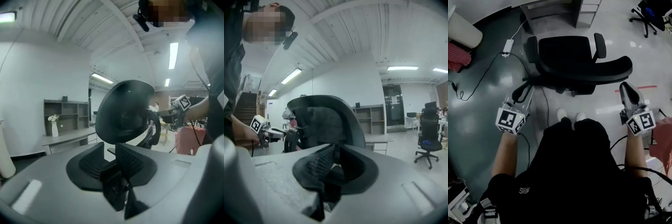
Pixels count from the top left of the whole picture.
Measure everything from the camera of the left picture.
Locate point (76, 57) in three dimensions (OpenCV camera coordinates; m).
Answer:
(-0.881, -1.353, 1.238)

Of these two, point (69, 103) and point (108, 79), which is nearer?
point (69, 103)

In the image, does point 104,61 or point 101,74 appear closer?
point 104,61

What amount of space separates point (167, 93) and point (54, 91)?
620.4cm

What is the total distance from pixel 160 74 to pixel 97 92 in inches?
174.50

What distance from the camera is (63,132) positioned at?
1.07 metres

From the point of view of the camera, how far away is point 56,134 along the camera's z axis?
839mm

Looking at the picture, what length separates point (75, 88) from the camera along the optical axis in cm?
132.1

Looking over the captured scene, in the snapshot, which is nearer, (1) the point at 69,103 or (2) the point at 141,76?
(1) the point at 69,103

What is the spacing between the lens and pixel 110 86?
4871 mm

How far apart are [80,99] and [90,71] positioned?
6.067ft

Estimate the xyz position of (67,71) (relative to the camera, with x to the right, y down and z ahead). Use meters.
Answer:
(-0.967, -0.889, 1.137)

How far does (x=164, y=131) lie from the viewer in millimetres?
2901

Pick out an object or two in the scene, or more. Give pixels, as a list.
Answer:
- backrest [125, 114]

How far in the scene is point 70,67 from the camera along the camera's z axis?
3.834 ft

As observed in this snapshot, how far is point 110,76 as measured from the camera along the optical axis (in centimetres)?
339.0

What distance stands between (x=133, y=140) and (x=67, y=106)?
2335 mm

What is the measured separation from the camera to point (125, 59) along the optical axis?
6.721 feet
